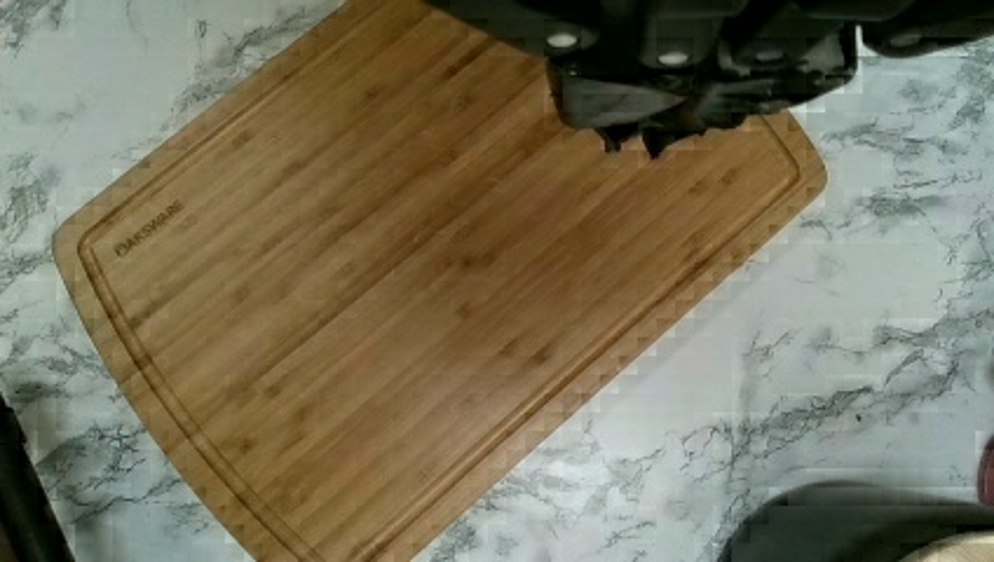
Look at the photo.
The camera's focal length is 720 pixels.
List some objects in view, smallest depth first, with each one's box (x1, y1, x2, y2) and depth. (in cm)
black plastic part: [0, 398, 73, 562], 36.9 cm
wooden cutting board: [56, 0, 825, 562], 44.1 cm

